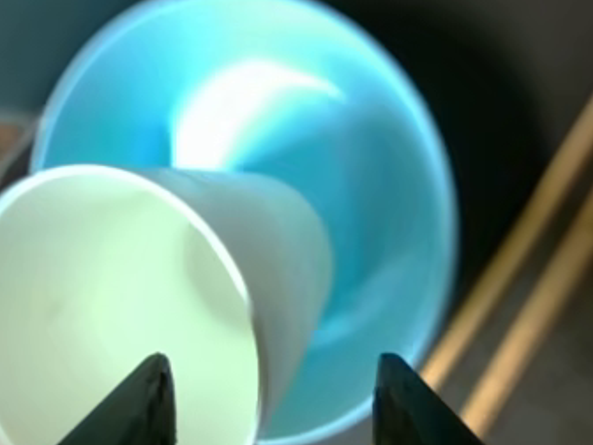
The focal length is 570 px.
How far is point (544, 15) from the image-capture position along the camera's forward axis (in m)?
0.156

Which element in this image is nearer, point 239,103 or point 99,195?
point 99,195

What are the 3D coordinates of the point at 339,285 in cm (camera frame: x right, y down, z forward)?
(1.3, 1.9, 17.9)

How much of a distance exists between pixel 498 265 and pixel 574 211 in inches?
0.99

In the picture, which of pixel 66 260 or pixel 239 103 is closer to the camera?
pixel 66 260

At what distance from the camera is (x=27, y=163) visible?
0.203 m

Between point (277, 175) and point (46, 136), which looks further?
point (277, 175)

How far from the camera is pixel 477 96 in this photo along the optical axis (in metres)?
0.164

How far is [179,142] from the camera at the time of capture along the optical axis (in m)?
0.188

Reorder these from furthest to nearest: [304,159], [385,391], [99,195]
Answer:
[304,159]
[99,195]
[385,391]

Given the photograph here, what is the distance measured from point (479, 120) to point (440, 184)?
1.76 inches

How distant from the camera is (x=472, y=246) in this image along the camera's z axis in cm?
17.2

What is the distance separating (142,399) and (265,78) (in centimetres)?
11.8

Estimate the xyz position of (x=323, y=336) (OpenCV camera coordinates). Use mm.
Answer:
(8, 34, 177)

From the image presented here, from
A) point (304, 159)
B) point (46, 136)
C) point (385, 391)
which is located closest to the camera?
point (385, 391)

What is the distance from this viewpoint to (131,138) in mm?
176

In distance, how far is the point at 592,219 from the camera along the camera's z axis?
16.1 cm

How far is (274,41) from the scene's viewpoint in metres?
0.150

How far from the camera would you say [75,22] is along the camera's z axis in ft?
0.562

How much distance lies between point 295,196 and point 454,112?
0.053m

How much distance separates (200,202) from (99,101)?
63 millimetres

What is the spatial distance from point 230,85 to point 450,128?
0.221ft

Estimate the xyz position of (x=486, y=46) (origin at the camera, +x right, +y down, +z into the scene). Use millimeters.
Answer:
(53, -50, 162)
